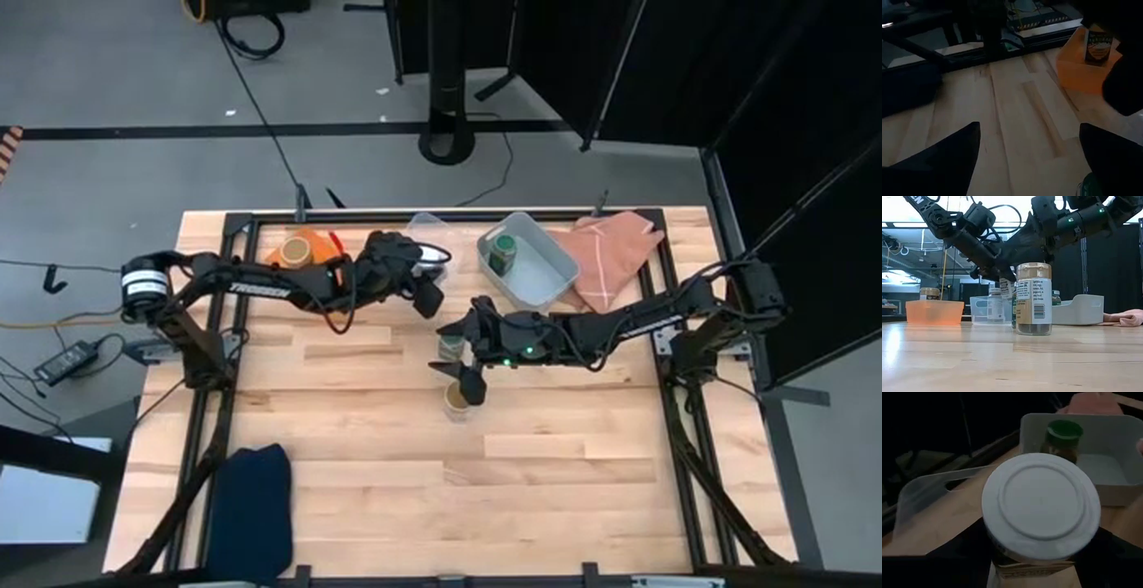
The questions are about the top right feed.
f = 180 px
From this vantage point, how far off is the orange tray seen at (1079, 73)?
338 millimeters

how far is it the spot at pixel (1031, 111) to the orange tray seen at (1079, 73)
119 millimeters

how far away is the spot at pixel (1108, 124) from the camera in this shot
291 millimeters

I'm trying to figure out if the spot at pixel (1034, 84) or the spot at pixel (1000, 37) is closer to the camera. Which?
the spot at pixel (1034, 84)

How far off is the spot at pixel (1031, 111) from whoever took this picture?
340 millimeters

